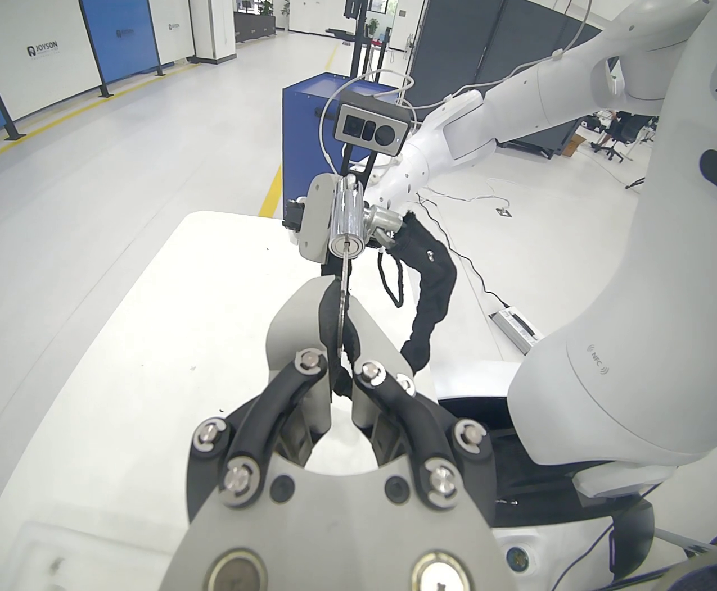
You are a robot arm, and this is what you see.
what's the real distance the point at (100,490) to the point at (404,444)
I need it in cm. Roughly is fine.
44
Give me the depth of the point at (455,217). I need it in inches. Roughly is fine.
87
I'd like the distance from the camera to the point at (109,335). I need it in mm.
420
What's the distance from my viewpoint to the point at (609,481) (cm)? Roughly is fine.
35
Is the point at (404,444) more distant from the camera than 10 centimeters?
no
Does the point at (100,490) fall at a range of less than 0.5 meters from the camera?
yes
